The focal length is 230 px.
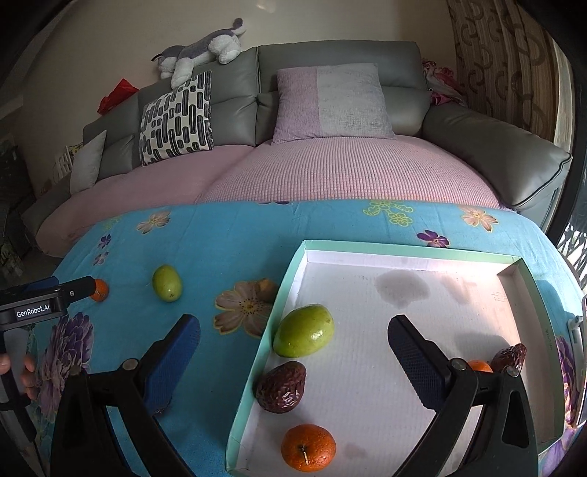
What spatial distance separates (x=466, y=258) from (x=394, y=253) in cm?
9.3

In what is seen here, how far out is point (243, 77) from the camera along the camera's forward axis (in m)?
0.81

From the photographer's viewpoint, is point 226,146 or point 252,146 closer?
point 226,146

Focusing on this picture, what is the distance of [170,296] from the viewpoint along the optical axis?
0.23 meters

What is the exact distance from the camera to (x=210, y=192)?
508 mm

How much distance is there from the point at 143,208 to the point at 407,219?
23.89 inches

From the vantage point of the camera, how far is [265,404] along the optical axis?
5.06 inches

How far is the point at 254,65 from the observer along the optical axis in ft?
2.62

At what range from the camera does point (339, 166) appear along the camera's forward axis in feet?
1.52

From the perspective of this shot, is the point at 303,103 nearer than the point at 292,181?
No

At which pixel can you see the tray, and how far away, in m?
[404, 255], 0.225 m

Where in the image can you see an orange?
(308, 447)

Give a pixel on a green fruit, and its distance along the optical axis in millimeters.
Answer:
(303, 330), 163 millimeters

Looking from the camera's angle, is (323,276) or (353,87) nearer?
(323,276)

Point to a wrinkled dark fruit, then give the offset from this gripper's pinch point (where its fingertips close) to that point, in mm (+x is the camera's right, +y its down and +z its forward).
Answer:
(281, 386), offset (-9, 55, 5)

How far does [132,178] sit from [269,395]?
944 millimetres

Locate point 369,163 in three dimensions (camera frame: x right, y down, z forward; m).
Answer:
(0.173, -0.199, 0.456)

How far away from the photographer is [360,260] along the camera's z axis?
243mm

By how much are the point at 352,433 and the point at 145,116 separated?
124.2 cm

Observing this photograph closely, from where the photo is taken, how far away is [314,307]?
0.17 meters

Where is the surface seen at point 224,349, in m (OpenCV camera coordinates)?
(-0.065, 0.092, 0.192)
